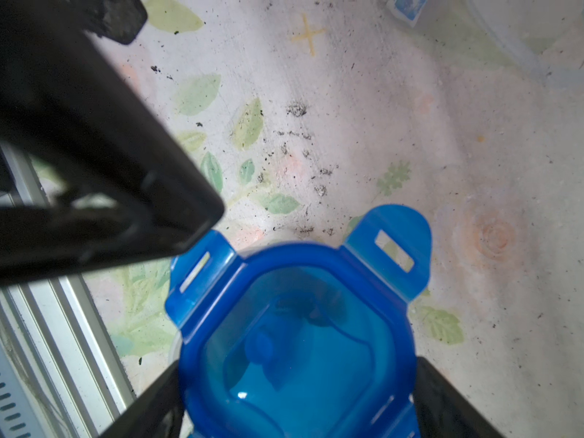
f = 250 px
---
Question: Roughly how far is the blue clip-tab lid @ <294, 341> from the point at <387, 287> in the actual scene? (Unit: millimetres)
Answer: 37mm.

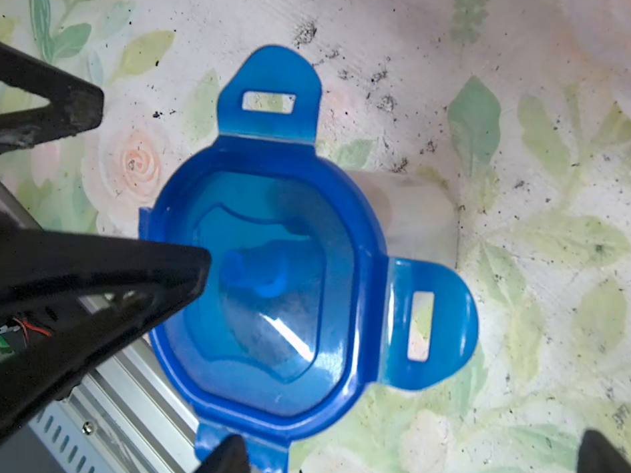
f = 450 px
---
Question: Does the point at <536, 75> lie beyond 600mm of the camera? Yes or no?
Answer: No.

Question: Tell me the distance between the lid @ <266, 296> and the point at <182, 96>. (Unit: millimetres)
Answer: 233mm.

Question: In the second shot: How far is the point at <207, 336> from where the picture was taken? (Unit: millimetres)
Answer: 165mm.

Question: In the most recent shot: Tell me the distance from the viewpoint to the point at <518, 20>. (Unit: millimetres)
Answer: 223mm.

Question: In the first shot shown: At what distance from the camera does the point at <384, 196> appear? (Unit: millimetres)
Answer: 228mm.

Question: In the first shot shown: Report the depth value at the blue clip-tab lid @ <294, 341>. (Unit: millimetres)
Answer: 85mm.

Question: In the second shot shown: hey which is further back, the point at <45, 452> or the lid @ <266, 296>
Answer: The point at <45, 452>.

